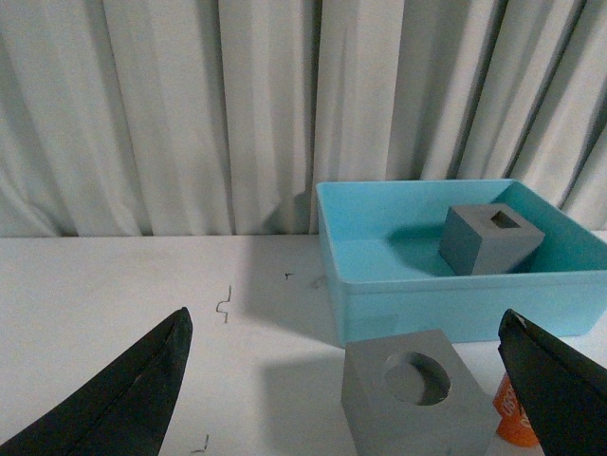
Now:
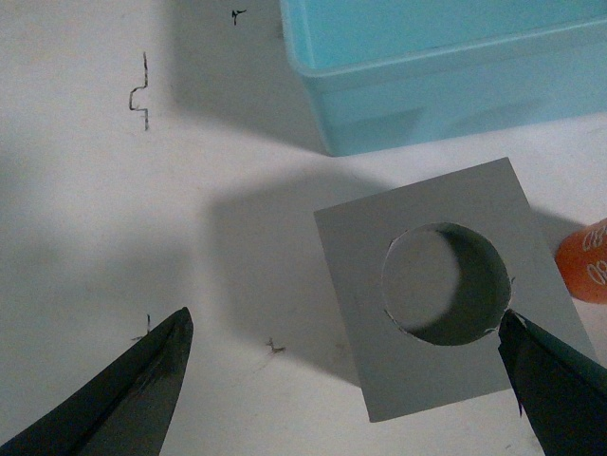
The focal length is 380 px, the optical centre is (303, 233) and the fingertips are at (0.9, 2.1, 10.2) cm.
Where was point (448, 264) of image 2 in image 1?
[418, 380]
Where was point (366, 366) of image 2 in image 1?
[379, 417]
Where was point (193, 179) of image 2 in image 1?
[252, 352]
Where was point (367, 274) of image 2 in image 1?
[377, 371]
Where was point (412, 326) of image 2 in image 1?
[404, 400]
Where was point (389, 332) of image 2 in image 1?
[392, 401]
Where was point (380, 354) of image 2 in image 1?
[388, 410]
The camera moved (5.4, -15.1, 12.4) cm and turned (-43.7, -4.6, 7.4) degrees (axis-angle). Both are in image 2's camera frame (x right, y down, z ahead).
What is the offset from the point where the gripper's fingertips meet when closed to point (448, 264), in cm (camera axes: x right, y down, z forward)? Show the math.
Same point in image 1: (418, 380)
Lens distortion: small
With the camera's turn undone = (418, 380) rotated by (43.7, 4.6, -7.4) degrees = (456, 56)
Parallax in y = 56 - 264 = -208 px
Pixels from centre = 56 - 233 = -177 px
Depth = (focal length × move down - pixels from centre × move ahead) / parallax = (380 × (-15.1) - (-177) × 12.4) / (-208) = (-5738 - (-2194.8)) / (-208) = -3543.2 / (-208) = 17.0 cm
Right of the camera = (x - centre x) × depth / focal length = (448 - 303) × 17.0 / 380 = 6.5 cm
Down from the camera = (y - centre y) × depth / focal length = (264 - 233) × 17.0 / 380 = 1.4 cm
Offset = (right, down, depth) - fingertips = (6.5, 1.4, 17.0) - (0.9, 2.1, 10.2) = (5.6, -0.7, 6.8) cm
Between the fingers? no
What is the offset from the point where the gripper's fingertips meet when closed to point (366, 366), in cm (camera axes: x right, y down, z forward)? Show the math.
Same point in image 1: (379, 417)
Lens distortion: small
With the camera's turn undone = (379, 417) rotated by (43.7, 4.6, -7.4) degrees = (412, 98)
Parallax in y = 98 - 366 = -268 px
Pixels from centre = 98 - 233 = -135 px
Depth = (focal length × move down - pixels from centre × move ahead) / parallax = (380 × (-15.1) - (-135) × 12.4) / (-268) = (-5738 - (-1674)) / (-268) = -4064 / (-268) = 15.2 cm
Right of the camera = (x - centre x) × depth / focal length = (366 - 303) × 15.2 / 380 = 2.5 cm
Down from the camera = (y - centre y) × depth / focal length = (366 - 233) × 15.2 / 380 = 5.3 cm
Offset = (right, down, depth) - fingertips = (2.5, 5.3, 15.2) - (0.9, 2.1, 10.2) = (1.6, 3.2, 5.0) cm
Between the fingers? no
